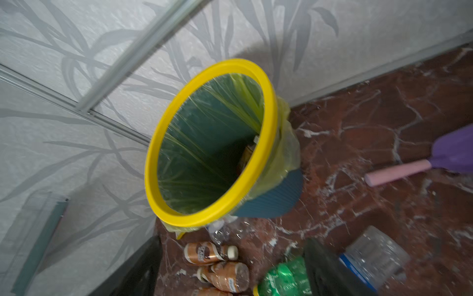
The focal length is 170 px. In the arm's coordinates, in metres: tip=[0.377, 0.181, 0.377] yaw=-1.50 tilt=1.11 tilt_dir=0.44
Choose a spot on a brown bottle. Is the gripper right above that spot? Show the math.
Brown bottle: at (202, 253)
Where the gripper would land: (329, 249)
Error right in the image ≈ -0.317 m
Error up in the image ≈ -0.008 m
Image right, in the arm's axes = (cos(yaw), sin(yaw)) = (cos(-1.50), sin(-1.50)) = (0.071, -0.997)
Image up, in the arm's axes = (-sin(yaw), cos(yaw)) = (0.997, 0.071)
Move = error right × image right + error up × image up = -0.317 × (0.071, -0.997) + (-0.008) × (0.997, 0.071) = (-0.030, 0.315) m
New position = tip + move = (0.377, 0.181) + (-0.030, 0.315) = (0.347, 0.496) m
Distance to move = √((-0.030)² + 0.315²) = 0.316 m
Lined up (within 0.02 m)? 0.316 ≥ 0.02, so no
